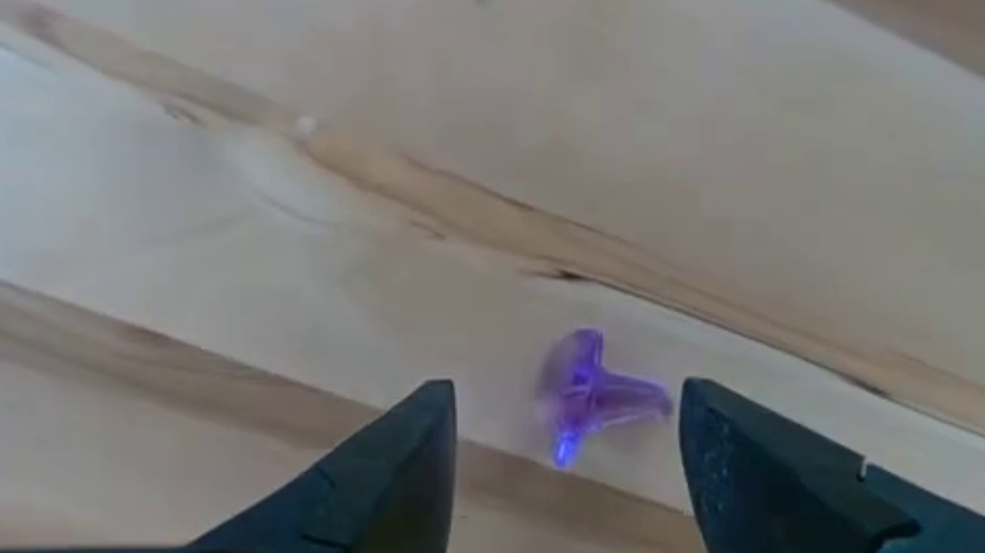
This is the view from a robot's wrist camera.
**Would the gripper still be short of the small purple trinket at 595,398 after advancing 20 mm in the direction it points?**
No.

